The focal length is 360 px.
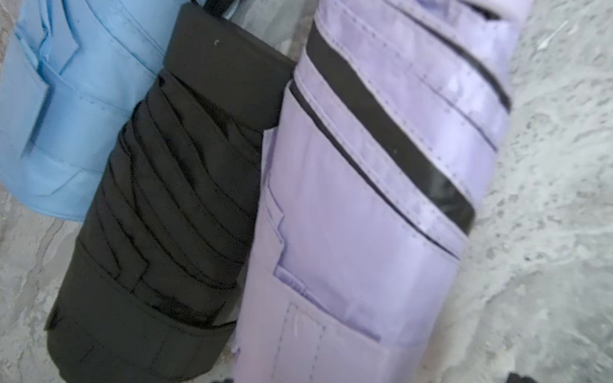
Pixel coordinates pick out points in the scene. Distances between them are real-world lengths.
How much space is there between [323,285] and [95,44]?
110 millimetres

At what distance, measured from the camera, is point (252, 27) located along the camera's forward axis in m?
0.146

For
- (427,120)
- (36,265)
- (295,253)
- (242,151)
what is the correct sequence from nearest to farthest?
(427,120), (295,253), (242,151), (36,265)

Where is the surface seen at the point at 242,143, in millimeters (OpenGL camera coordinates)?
(-20, 15, -121)

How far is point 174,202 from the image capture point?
0.133 metres

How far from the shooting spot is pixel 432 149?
7.8 cm

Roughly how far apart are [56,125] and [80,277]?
55 mm

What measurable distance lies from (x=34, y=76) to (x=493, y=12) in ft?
0.486

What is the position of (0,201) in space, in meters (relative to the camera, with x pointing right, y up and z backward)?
(-0.184, -0.005, -0.258)

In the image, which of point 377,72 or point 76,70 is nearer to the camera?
point 377,72

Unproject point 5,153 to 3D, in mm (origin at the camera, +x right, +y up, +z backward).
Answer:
(-112, 14, -159)

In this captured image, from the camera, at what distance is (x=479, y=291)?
4.48 inches

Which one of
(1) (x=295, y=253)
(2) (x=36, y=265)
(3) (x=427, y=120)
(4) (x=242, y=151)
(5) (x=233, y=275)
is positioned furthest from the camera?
(2) (x=36, y=265)

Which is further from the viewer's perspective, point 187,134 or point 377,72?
point 187,134

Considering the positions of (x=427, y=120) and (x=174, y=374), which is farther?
(x=174, y=374)

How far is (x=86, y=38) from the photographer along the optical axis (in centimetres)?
13.6

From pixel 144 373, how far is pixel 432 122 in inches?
5.67

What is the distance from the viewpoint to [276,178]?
0.344ft

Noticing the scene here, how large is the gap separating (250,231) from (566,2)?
122 millimetres

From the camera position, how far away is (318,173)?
0.095 meters

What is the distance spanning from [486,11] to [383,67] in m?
0.025

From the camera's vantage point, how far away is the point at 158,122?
134 millimetres

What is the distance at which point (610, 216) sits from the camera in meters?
0.092
